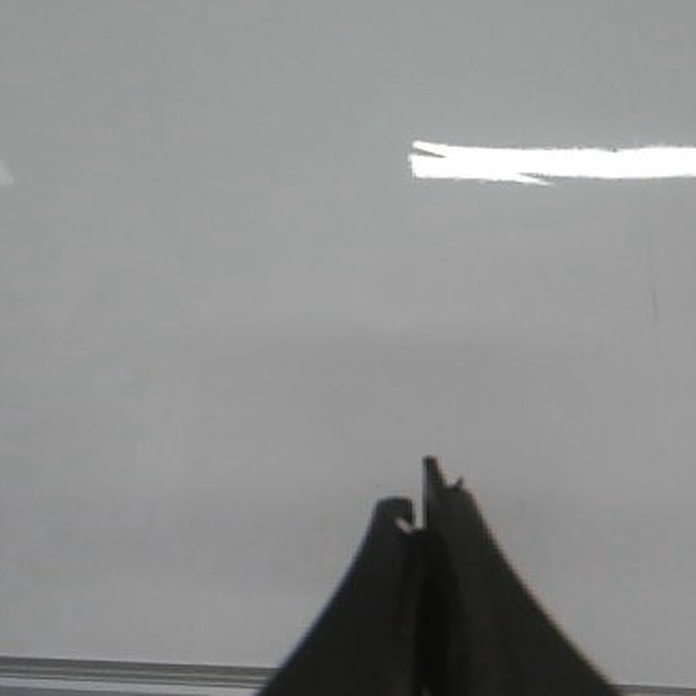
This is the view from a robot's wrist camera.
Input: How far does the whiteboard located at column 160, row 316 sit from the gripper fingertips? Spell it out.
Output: Two hundred sixty-four millimetres.
